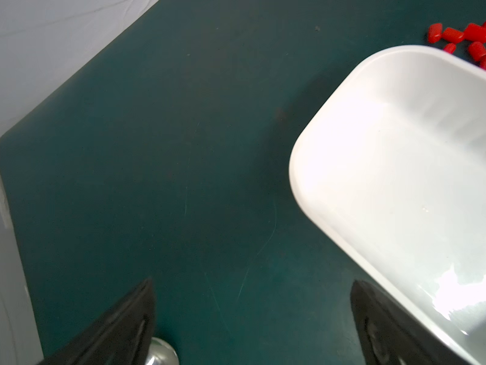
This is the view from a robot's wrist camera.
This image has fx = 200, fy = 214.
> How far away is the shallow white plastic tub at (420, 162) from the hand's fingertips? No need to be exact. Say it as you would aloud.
twenty-one centimetres
